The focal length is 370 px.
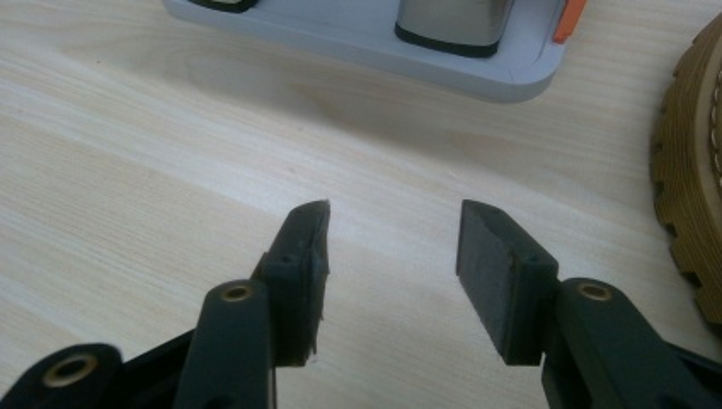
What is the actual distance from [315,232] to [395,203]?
82mm

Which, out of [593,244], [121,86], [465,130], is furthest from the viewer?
[121,86]

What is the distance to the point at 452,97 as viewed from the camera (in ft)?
0.60

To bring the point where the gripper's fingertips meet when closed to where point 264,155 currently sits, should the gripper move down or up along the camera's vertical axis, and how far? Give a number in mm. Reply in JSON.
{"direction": "up", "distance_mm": 30}

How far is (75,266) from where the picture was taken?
0.560ft

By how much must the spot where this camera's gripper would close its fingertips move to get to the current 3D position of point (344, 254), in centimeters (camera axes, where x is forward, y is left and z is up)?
(4.6, 1.5, -1.5)

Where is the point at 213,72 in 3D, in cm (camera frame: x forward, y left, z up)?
(20.7, 8.2, 7.4)

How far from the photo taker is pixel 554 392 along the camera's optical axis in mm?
68

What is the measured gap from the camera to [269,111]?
0.19 meters

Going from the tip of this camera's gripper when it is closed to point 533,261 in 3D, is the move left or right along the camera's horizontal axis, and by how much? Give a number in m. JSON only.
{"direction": "right", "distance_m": 0.025}

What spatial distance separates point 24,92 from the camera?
0.715 ft

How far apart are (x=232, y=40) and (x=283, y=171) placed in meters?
0.10

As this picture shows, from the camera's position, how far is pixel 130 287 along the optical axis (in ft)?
0.54

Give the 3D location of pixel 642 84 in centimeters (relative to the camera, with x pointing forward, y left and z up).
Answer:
(17.4, -13.4, 5.7)

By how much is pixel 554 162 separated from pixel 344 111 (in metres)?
0.10

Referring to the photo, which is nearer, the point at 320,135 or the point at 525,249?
the point at 525,249

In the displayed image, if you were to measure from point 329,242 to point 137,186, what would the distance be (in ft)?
0.34

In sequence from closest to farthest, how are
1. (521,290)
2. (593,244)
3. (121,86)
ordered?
(521,290) < (593,244) < (121,86)

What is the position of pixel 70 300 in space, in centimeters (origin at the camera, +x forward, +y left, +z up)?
(16.5, 13.0, -4.3)

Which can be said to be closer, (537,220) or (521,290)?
(521,290)

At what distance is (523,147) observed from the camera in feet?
0.55

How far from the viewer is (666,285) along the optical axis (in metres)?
0.14

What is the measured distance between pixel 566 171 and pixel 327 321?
121 mm

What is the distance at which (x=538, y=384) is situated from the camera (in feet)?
0.43

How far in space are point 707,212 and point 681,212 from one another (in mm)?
11

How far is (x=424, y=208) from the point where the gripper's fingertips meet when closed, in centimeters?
5.4

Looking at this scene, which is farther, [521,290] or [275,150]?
[275,150]
